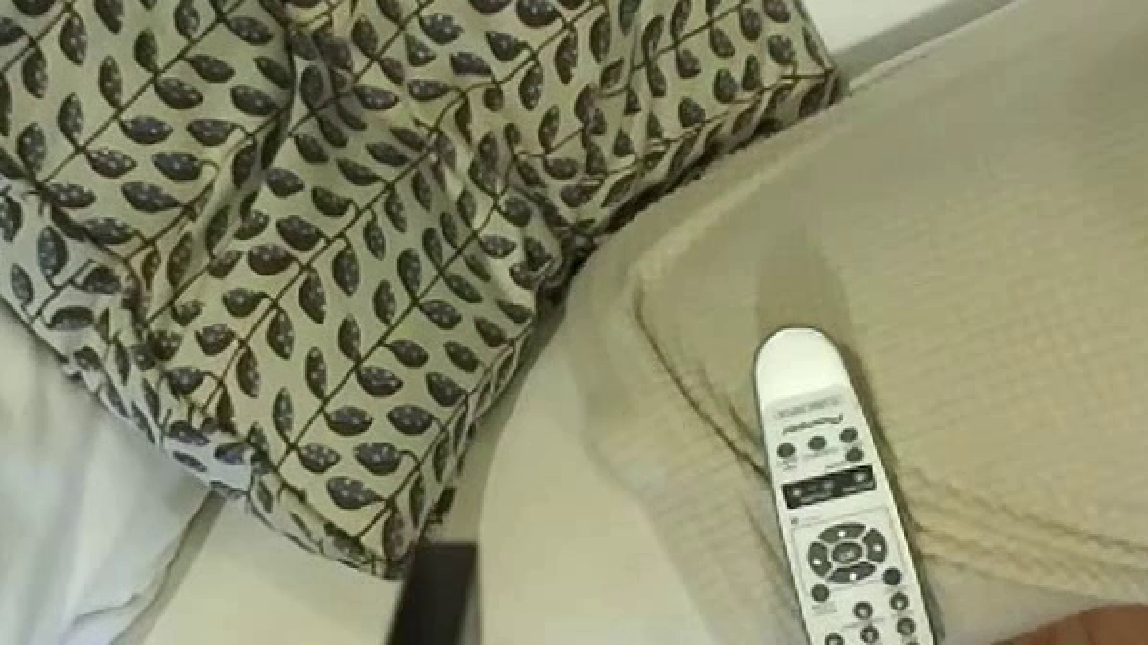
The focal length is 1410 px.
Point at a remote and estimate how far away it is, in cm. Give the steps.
Position in the image: (836, 505)
Opposite edges: (784, 548), (899, 516)
Size in pixels = sqrt((899 - 784)**2 + (548 - 516)**2) = 119 px
Physical size ~ 4.5 cm
Depth = focal length * physical size / size in pixels = 1410 * 4.5 / 119 = 53.3 cm
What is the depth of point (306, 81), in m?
0.598
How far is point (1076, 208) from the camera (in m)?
0.526
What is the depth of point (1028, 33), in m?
0.618
